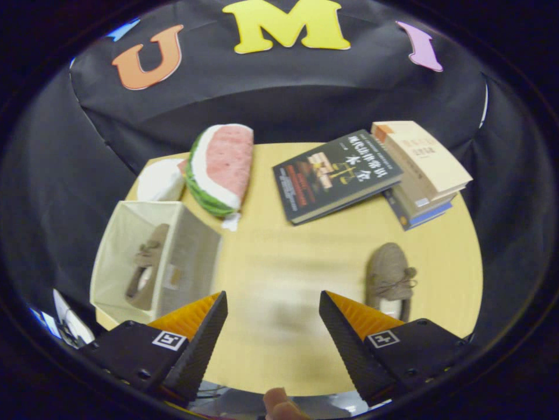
The spot at pixel (356, 137) closer than 20 cm to the lens? no
Can you estimate how far the spot at pixel (262, 195) is from the spot at pixel (346, 118)? Answer in a sentence. The estimated distance from the spot at pixel (262, 195) to the spot at pixel (346, 118) is 43.0 cm.
The spot at pixel (161, 212) is how far from the spot at pixel (303, 213)? Answer in a sentence. The direct distance between the spot at pixel (303, 213) and the spot at pixel (161, 212) works out to 27.4 cm.
Depth check: is the spot at pixel (303, 213) in front of the spot at pixel (346, 118) from the camera's point of view? yes
